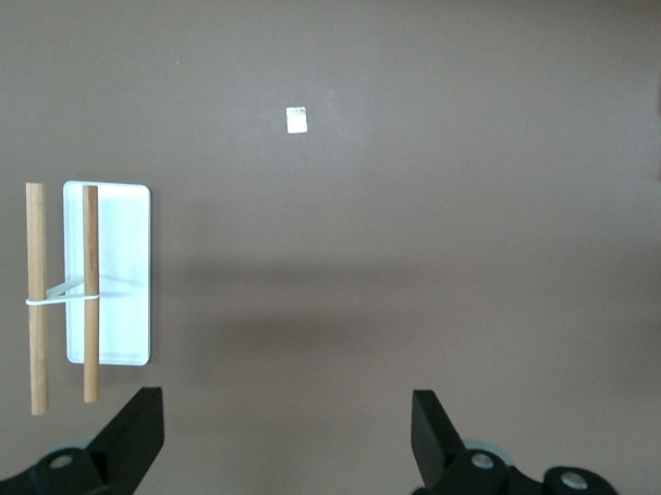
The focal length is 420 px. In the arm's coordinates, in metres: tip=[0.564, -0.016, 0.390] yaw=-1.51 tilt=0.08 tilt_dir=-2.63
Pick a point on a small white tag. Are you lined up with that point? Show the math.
Small white tag: at (296, 120)
Where the gripper would land: (297, 238)
Offset right in the image ≈ 0.003 m
Offset up in the image ≈ 0.150 m
Image right, in the arm's axes = (cos(yaw), sin(yaw)) = (cos(-1.51), sin(-1.51)) = (0.061, -0.998)
Image up, in the arm's axes = (-sin(yaw), cos(yaw)) = (0.998, 0.061)
Move = offset right · image right + offset up · image up = 0.003 · (0.061, -0.998) + 0.150 · (0.998, 0.061) = (0.150, 0.006) m
Target = tip + move = (0.564, -0.016) + (0.150, 0.006) = (0.714, -0.010) m
Length of the move = √(0.150² + 0.006²) = 0.150 m
Lined up (within 0.02 m)? 0.150 ≥ 0.02, so no
